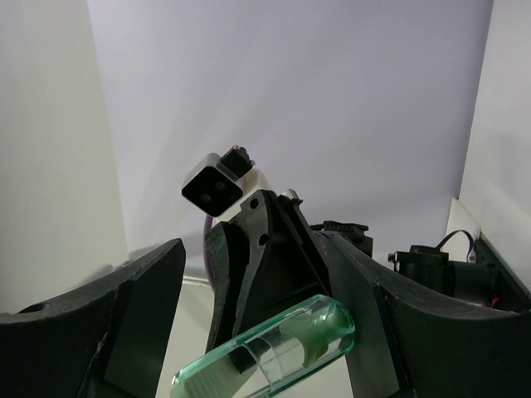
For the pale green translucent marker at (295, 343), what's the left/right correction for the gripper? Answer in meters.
I'd say 0.015 meters right.
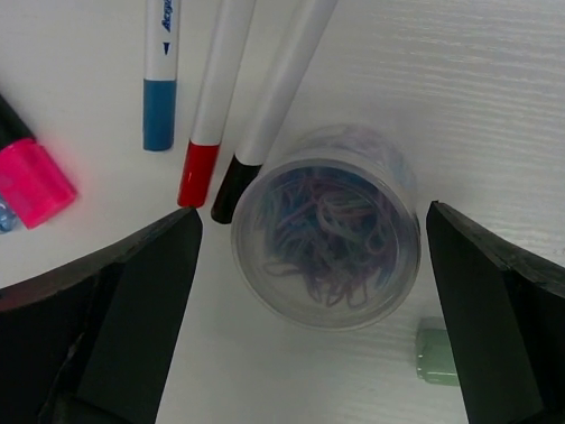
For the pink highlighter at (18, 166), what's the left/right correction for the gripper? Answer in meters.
I'd say 0.129 meters left.
